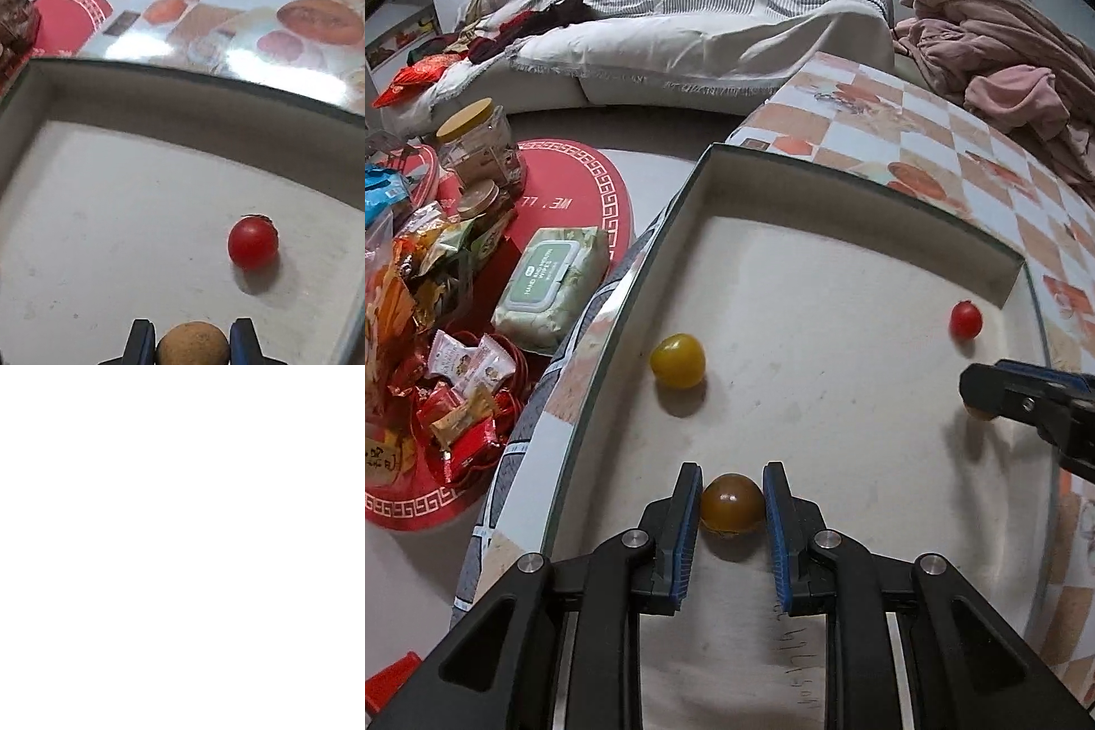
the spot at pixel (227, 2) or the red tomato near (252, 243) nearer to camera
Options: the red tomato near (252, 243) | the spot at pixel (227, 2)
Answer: the red tomato near (252, 243)
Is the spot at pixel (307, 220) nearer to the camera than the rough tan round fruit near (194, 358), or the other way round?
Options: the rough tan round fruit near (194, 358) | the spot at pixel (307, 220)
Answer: the rough tan round fruit near (194, 358)
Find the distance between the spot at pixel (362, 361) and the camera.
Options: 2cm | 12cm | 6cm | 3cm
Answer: 12cm
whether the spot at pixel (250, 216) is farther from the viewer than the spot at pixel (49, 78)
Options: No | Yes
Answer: No
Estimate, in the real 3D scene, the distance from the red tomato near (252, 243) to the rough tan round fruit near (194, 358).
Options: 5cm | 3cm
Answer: 5cm
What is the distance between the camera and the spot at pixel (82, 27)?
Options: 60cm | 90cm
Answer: 60cm
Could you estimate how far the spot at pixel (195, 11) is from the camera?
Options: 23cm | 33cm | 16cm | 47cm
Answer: 23cm
